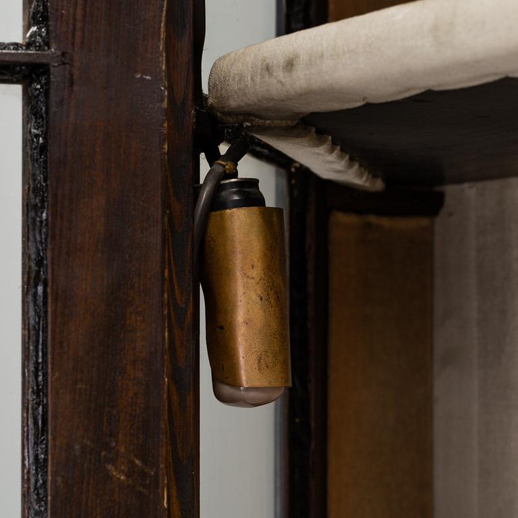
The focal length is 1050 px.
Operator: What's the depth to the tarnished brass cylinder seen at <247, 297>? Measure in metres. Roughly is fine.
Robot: About 0.67 m from the camera.
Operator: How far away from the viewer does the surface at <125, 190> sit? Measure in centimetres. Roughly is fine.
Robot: That's 64 cm.
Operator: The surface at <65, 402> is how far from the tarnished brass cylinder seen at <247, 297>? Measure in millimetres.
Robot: I'd say 130 mm.
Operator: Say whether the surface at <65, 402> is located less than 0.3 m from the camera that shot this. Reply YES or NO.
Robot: NO
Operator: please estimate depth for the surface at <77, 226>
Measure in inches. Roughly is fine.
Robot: The depth is 25 in.
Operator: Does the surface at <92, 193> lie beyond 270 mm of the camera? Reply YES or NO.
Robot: YES
